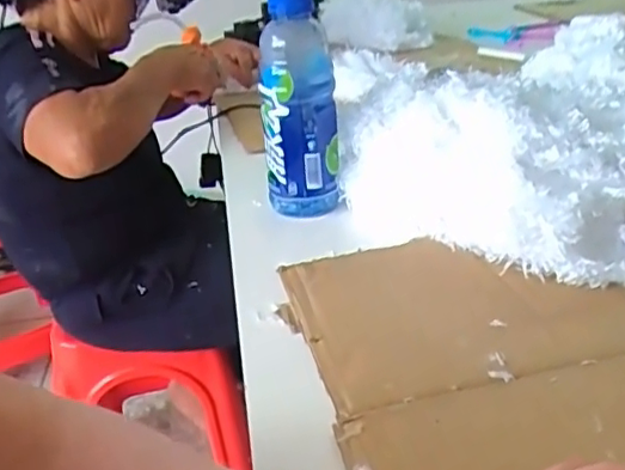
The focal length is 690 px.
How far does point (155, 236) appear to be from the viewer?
1293 millimetres

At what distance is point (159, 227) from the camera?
128.2 centimetres

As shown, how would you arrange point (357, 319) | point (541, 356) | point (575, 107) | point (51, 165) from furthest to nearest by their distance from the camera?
point (51, 165) → point (575, 107) → point (357, 319) → point (541, 356)

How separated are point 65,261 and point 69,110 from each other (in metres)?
0.268

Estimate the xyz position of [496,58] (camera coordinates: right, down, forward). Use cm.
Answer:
(35.4, -34.0, 131.6)

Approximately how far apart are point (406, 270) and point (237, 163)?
38.5 cm

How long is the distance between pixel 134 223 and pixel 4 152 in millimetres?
322

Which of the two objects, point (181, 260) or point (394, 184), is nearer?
point (394, 184)

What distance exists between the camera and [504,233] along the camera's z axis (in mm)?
545

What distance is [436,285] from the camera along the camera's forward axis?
1.747 feet

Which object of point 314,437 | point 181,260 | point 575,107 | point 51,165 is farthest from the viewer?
point 181,260

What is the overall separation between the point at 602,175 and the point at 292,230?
28.4 centimetres

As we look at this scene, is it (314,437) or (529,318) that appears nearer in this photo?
(314,437)

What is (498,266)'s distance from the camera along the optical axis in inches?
21.55

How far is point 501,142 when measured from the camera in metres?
0.580

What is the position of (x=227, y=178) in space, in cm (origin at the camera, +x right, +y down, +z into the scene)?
(-10.4, -6.9, 84.4)

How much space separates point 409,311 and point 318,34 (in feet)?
1.061

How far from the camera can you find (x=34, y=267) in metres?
1.057

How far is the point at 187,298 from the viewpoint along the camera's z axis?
42.92 inches

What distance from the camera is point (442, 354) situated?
1.468ft

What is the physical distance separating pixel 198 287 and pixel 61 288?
0.698 feet

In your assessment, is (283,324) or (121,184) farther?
(121,184)

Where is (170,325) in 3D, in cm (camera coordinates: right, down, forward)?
(-22.9, 14.6, 111.2)
